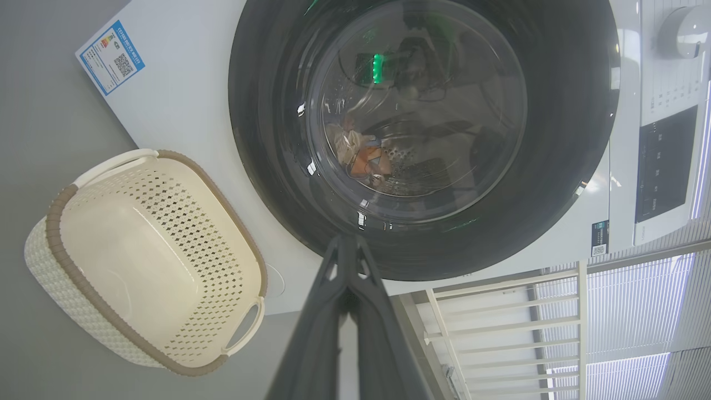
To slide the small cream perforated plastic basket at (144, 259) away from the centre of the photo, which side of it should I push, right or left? Right.
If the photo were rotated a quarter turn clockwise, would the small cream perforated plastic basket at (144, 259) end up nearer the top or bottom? Top.
